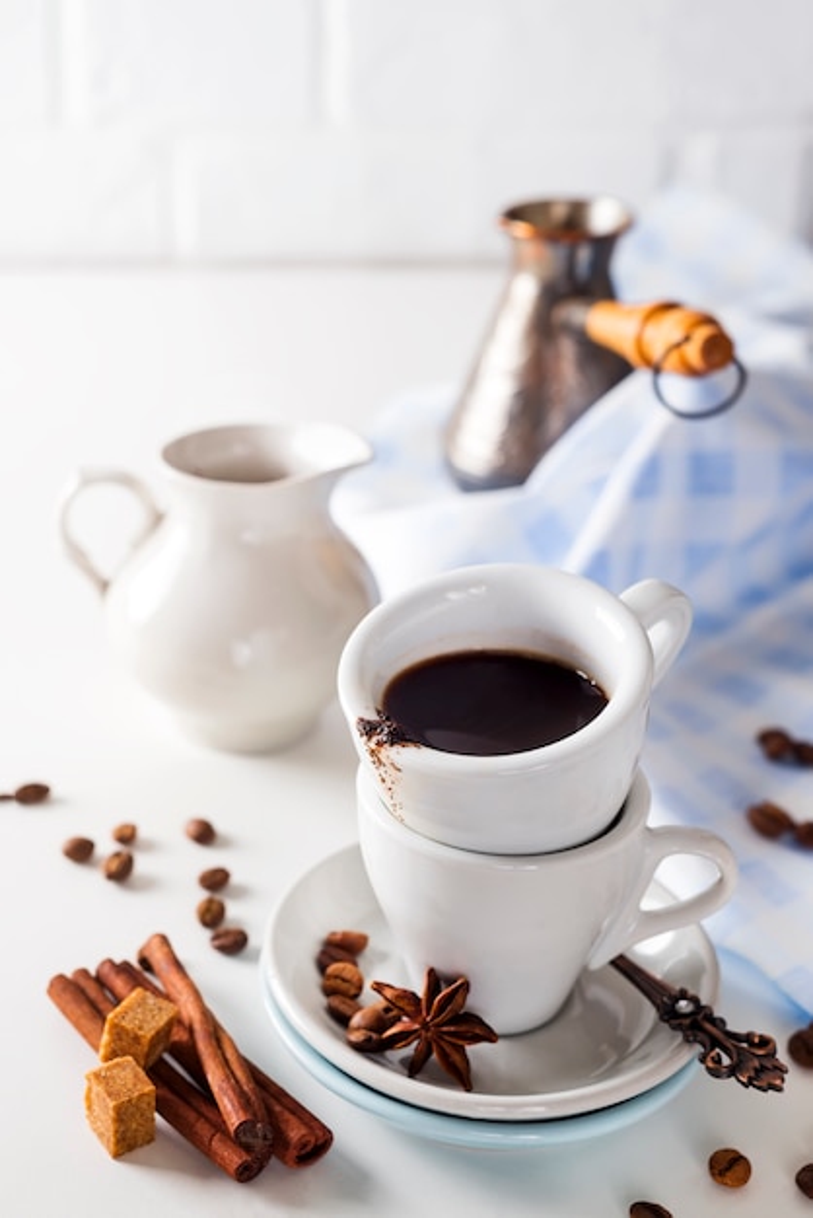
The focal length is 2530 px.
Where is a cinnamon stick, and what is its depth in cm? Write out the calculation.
Location: (277, 1100)
Edge pixels: (102, 962), (321, 1154)
Size in the image = √((321 - 102)² + (1154 - 962)²) = 291 px
Real size ≈ 7.3 cm
Distance = focal length × real size / size in the image = 2530 × 7.3 / 291 = 63.5 cm
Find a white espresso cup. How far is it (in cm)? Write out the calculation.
Location: (530, 905)
Edge pixels: (382, 909), (732, 890)
Size in the image = √((732 - 382)² + (909 - 890)²) = 351 px
Real size ≈ 8.9 cm
Distance = focal length × real size / size in the image = 2530 × 8.9 / 351 = 64.2 cm
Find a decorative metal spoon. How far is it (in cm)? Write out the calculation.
Location: (708, 1032)
Edge pixels: (611, 960), (782, 1088)
Size in the image = √((782 - 611)² + (1088 - 960)²) = 214 px
Real size ≈ 5.4 cm
Distance = focal length × real size / size in the image = 2530 × 5.4 / 214 = 63.8 cm
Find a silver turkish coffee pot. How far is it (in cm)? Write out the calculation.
Location: (565, 341)
Edge pixels: (456, 481), (631, 216)
Size in the image = √((631 - 456)² + (481 - 216)²) = 318 px
Real size ≈ 11.7 cm
Distance = focal length × real size / size in the image = 2530 × 11.7 / 318 = 93.1 cm
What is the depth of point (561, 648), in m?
0.670
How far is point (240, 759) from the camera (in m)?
0.805
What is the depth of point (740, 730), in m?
0.828
